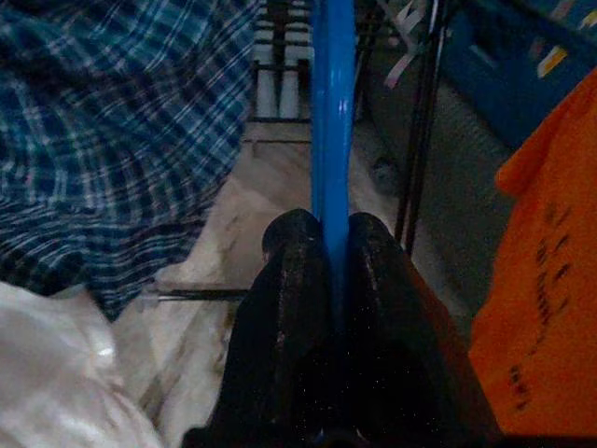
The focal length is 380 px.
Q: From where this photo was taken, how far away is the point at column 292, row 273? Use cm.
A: Somewhere near 6.9 cm.
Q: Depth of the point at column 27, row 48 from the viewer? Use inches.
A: 6.8 in or so.
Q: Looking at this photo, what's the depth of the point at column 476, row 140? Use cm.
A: The camera is 66.2 cm from the point at column 476, row 140.
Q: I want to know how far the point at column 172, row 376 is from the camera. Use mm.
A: 691 mm.
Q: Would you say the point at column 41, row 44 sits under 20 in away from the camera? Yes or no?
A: Yes.
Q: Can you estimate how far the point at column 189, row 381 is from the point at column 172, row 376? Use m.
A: Approximately 0.034 m.
